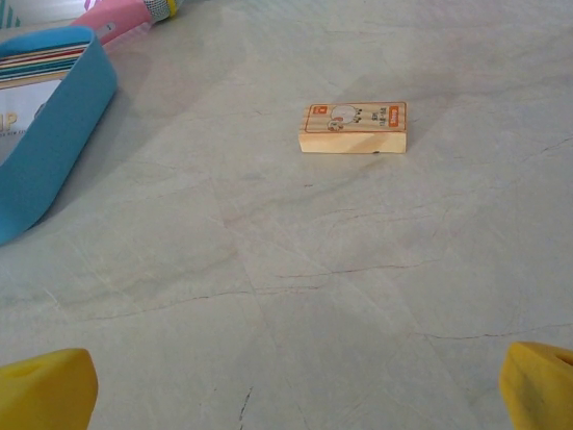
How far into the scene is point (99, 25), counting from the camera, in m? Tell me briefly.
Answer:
Point (99, 25) sits about 0.361 m away.
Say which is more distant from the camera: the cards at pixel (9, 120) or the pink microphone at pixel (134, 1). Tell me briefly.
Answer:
The pink microphone, I'd say.
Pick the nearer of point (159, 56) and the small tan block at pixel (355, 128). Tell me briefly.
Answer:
The small tan block at pixel (355, 128) is closer to the camera.
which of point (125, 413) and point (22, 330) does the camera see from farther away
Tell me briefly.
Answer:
Point (22, 330) is the farther one.
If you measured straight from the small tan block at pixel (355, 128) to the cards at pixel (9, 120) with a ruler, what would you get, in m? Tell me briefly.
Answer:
Roughly 0.236 m in a straight line.
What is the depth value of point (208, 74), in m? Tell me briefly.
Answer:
Roughly 0.323 m from the viewpoint.
